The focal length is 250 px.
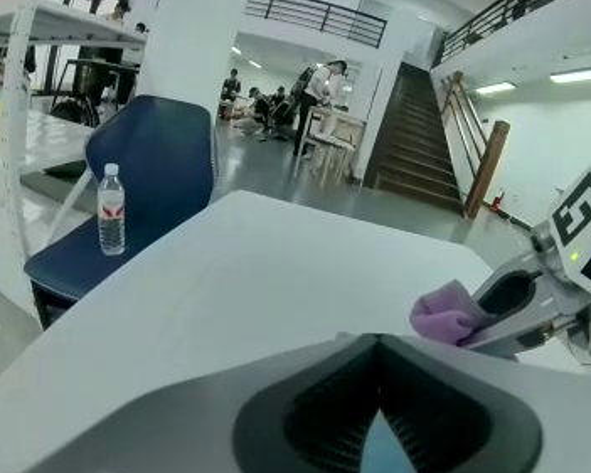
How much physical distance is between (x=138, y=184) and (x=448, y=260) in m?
0.852

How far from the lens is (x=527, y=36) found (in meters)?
1.549

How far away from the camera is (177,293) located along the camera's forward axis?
0.278 meters

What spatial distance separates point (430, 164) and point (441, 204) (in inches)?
24.20

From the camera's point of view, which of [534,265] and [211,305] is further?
[211,305]

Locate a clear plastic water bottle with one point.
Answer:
(111, 207)

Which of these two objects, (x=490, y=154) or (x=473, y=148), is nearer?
(x=490, y=154)

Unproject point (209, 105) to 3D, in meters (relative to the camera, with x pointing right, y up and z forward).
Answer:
(-0.347, 0.482, 0.917)

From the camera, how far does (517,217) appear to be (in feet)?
8.459

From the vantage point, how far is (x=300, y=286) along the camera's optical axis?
33.4cm

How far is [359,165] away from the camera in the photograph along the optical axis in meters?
2.575

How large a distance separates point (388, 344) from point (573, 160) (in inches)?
142.97

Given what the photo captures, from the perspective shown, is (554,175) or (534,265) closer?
(534,265)

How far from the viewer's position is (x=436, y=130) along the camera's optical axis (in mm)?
3075

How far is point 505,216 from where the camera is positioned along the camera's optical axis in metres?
2.784

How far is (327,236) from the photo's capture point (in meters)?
0.488

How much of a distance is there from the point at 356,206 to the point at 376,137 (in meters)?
0.856

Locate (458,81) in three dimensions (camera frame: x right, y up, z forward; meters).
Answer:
(2.383, 2.415, 2.913)
